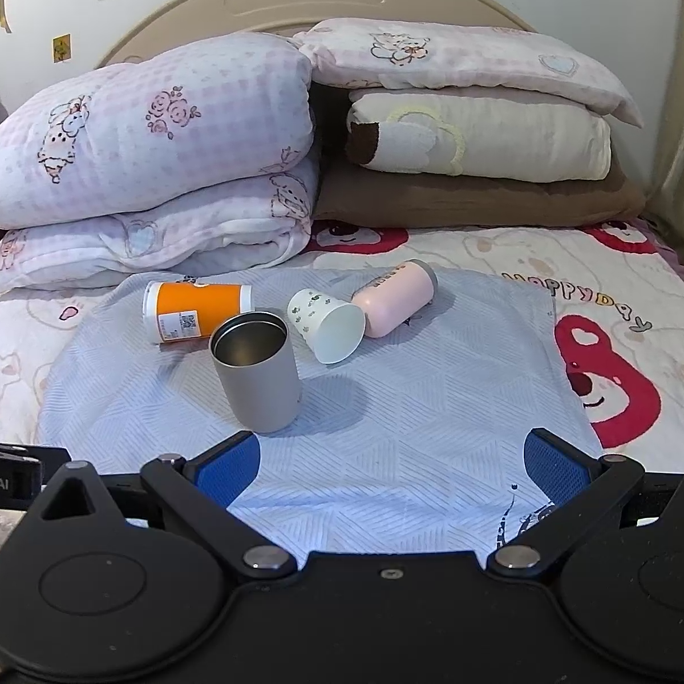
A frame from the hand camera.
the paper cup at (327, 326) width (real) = 0.064 m.
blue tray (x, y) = Not visible.
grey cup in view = True.
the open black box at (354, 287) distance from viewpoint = Open black box not found.
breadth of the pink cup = 0.059 m.
